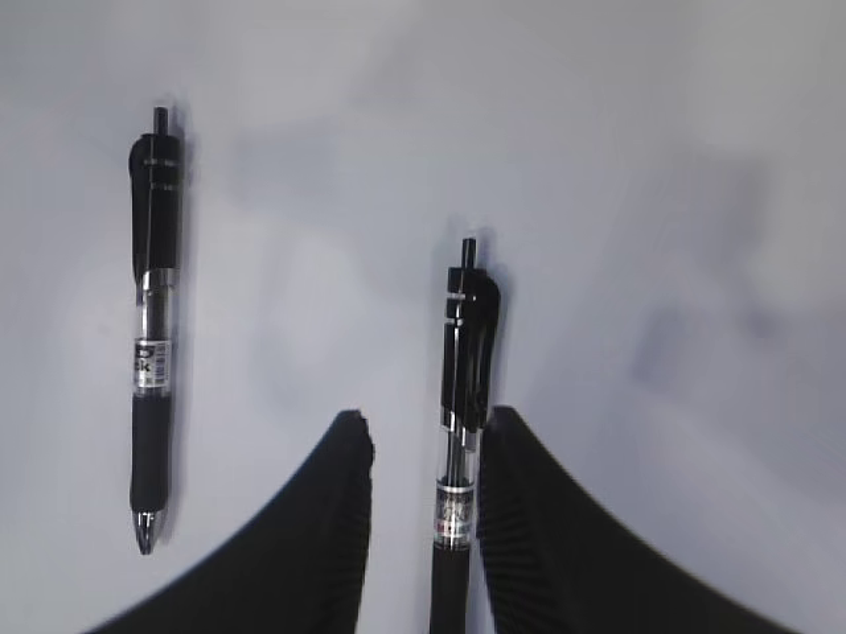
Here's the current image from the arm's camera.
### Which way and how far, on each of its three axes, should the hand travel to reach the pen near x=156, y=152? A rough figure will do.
Left 81 mm, then up 28 mm, then forward 109 mm.

